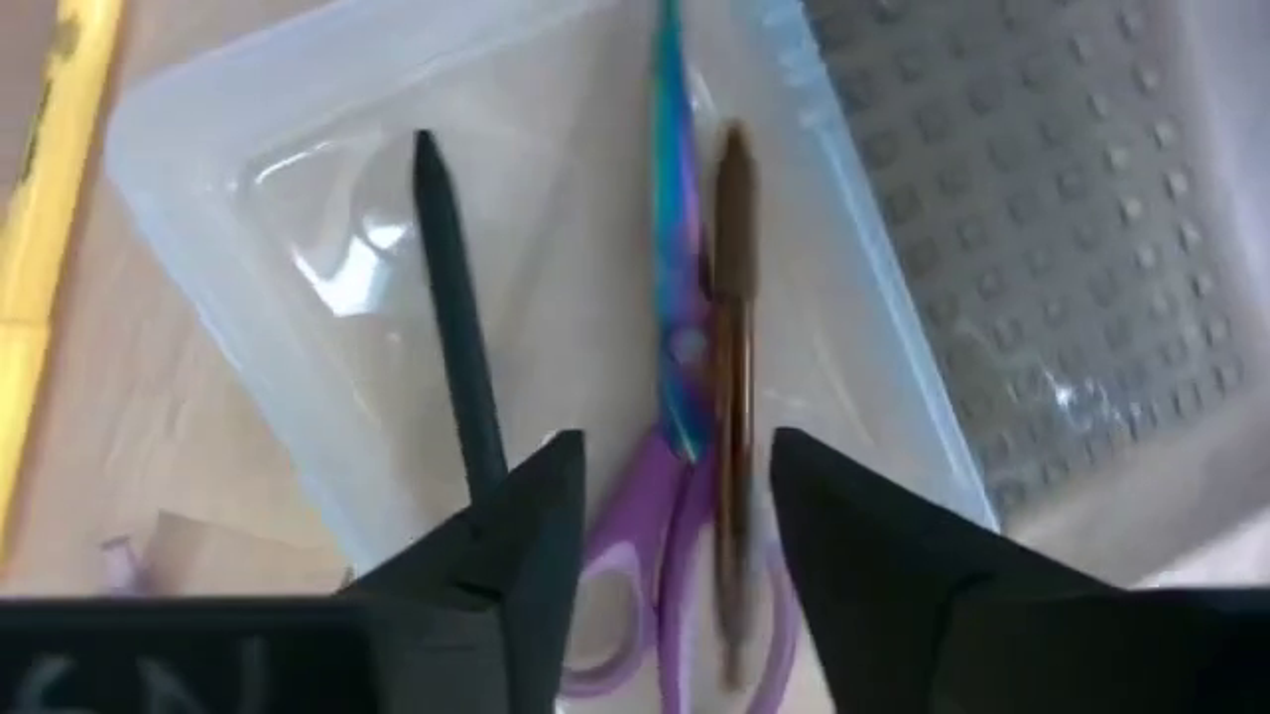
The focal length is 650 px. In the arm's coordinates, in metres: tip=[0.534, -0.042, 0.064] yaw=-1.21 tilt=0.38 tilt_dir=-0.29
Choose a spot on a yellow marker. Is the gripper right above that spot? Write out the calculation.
Yellow marker: pixel (76, 70)
Spot straight below the gripper: (614, 411)
Error right in the image ≈ -0.120 m
Error up in the image ≈ 0.078 m
Image right, in the arm's axes = (cos(yaw), sin(yaw)) = (cos(-1.21), sin(-1.21)) = (0.353, -0.936)
Image up, in the arm's axes = (-sin(yaw), cos(yaw)) = (0.936, 0.353)
Move = error right · image right + error up · image up = -0.120 · (0.353, -0.936) + 0.078 · (0.936, 0.353) = (0.031, 0.140) m
New position = tip + move = (0.534, -0.042) + (0.031, 0.140) = (0.565, 0.098) m
Length of the move = √(0.031² + 0.140²) = 0.143 m
Lined up (within 0.02 m)? 0.143 ≥ 0.02, so no
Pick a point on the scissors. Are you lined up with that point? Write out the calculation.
Scissors: pixel (659, 514)
Spot straight below the gripper: (614, 411)
Error right in the image ≈ 0.011 m
Error up in the image ≈ -0.027 m
Image right, in the arm's axes = (cos(yaw), sin(yaw)) = (cos(-1.21), sin(-1.21)) = (0.353, -0.936)
Image up, in the arm's axes = (-sin(yaw), cos(yaw)) = (0.936, 0.353)
Move = error right · image right + error up · image up = 0.011 · (0.353, -0.936) + (-0.027) · (0.936, 0.353) = (-0.021, -0.020) m
New position = tip + move = (0.534, -0.042) + (-0.021, -0.020) = (0.513, -0.062) m
Length of the move = √((-0.021)² + (-0.020)²) = 0.029 m
Lined up (within 0.02 m)? 0.029 ≥ 0.02, so no
